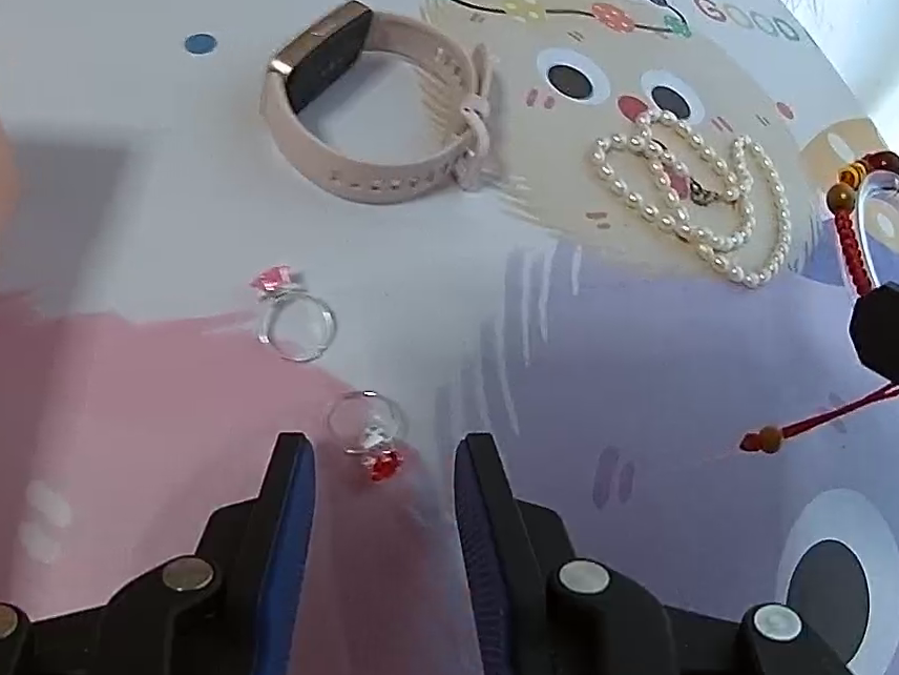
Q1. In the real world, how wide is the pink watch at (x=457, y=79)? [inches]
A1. 2.4

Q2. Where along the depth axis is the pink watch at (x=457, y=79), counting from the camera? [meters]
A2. 0.189

